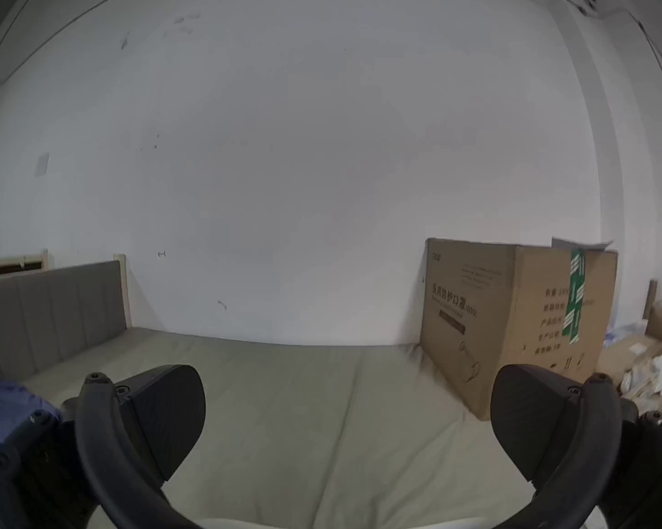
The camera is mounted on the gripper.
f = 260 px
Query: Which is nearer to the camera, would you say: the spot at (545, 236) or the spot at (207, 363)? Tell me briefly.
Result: It's the spot at (207, 363).
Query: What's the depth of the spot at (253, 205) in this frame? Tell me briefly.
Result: Estimated at 109 cm.
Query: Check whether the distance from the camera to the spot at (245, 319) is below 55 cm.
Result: no
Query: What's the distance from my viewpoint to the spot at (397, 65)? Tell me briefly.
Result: Its depth is about 100 cm.
